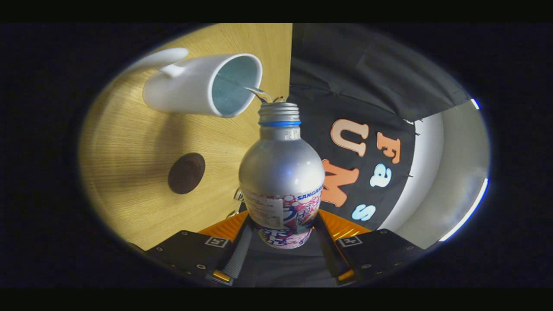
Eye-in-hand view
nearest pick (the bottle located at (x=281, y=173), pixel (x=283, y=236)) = The bottle located at (x=281, y=173).
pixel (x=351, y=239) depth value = 0.07 metres.
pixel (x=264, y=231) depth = 0.12 metres.
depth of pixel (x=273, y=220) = 0.10 metres.
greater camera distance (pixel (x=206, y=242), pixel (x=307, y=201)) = Pixel (x=307, y=201).
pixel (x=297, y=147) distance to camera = 0.09 metres.
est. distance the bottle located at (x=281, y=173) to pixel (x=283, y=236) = 0.08 metres.
